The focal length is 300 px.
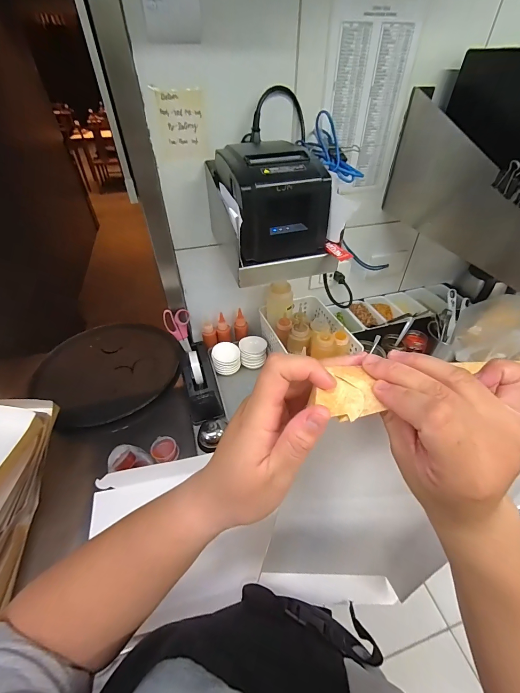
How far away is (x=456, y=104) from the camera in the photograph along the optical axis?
1.934 feet

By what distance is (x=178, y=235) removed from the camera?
25.55 inches

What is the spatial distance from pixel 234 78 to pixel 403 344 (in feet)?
2.26

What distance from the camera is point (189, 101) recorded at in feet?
1.68

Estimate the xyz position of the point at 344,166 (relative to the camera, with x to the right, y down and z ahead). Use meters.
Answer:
(0.160, -0.340, 0.559)

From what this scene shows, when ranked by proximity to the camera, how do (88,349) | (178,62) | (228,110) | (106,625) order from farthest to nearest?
(88,349) → (228,110) → (178,62) → (106,625)

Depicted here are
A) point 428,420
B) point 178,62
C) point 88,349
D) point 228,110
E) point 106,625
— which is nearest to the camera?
point 428,420

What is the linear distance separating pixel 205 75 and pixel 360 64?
0.959ft

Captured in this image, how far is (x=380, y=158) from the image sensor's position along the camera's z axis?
2.218 feet

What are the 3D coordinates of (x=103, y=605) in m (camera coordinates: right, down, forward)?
(-0.119, 0.196, 0.225)

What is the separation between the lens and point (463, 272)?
3.183 ft

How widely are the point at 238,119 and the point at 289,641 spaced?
2.515 ft

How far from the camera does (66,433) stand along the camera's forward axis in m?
0.68

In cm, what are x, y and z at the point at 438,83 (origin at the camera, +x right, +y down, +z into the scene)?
(36.4, -53.8, 60.6)

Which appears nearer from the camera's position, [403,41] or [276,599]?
[276,599]

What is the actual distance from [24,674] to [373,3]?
92.5 centimetres

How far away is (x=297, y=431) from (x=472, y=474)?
90mm

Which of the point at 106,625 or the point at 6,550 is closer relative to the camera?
the point at 106,625

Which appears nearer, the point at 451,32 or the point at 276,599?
the point at 276,599

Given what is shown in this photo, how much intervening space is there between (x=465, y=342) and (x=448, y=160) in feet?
1.39

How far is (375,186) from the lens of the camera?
28.20 inches

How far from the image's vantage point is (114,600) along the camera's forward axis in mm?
224

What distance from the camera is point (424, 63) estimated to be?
0.58 metres
